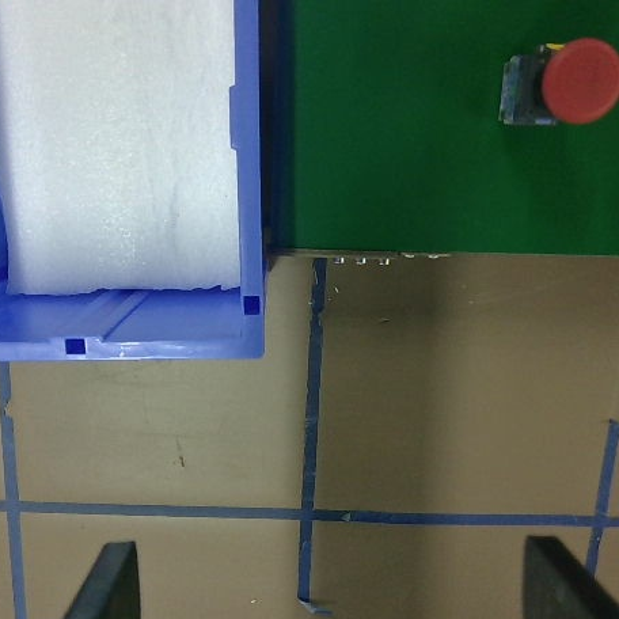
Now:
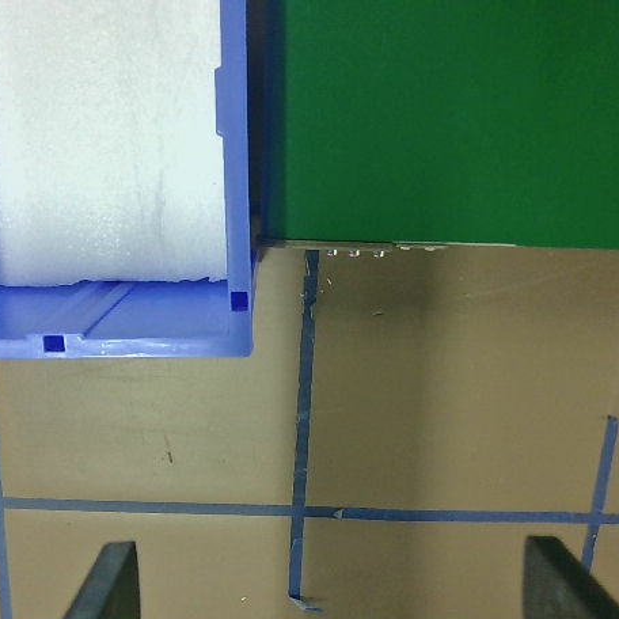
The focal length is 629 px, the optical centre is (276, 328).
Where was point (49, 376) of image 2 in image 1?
[66, 382]
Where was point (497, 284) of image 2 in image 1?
[499, 291]
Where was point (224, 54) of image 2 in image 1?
[238, 73]
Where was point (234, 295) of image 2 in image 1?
[246, 299]
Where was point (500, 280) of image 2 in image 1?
[501, 287]
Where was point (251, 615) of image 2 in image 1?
[261, 618]
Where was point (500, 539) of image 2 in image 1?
[504, 542]
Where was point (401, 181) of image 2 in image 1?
[405, 192]
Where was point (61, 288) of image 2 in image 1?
[79, 296]
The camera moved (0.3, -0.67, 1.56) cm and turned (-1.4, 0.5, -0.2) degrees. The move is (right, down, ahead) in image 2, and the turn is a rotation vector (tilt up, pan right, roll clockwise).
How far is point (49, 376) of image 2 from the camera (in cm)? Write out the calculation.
In image 1: (66, 382)
Lens distortion: small
With the camera's turn undone = (66, 382) rotated by (1.4, -0.5, 0.2) degrees = (60, 366)
Disparity in x = 60 - 49 = 11 px
Pixels from centre = 60 - 276 = -216 px
Depth = (focal length * move right - pixels from centre * move ahead) / disparity = (629 * 0.3 - (-216) * 1.56) / 11 = (188.7 - (-336.96)) / 11 = 525.66 / 11 = 47.8 cm
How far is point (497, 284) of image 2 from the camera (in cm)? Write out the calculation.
In image 1: (499, 291)
Lens distortion: small
With the camera's turn undone = (499, 291) rotated by (1.4, -0.5, 0.2) degrees = (493, 276)
Disparity in y = 276 - 284 = -8 px, too small to triangulate
Depth ≈ 45.6 cm
